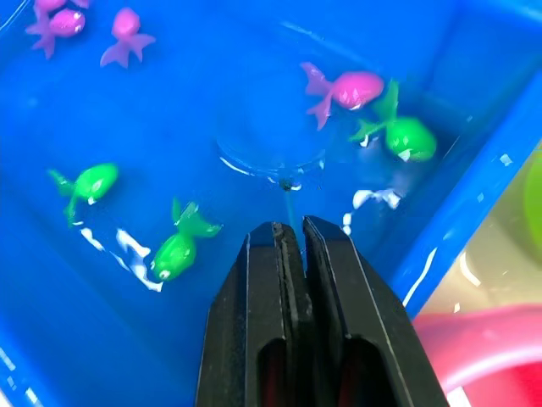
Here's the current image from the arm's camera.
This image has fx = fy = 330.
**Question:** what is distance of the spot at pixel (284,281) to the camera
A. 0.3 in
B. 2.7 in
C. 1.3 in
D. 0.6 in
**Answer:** B

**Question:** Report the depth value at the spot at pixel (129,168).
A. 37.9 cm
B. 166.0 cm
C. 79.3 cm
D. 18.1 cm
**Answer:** D

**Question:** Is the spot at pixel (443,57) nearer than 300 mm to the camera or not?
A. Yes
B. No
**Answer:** A

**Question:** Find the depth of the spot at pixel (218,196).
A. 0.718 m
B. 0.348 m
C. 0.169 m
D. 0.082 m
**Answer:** C

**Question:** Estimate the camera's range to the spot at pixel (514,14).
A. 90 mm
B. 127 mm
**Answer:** B

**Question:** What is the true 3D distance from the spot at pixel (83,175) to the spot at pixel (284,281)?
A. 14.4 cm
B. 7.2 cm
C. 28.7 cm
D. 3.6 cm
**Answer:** A

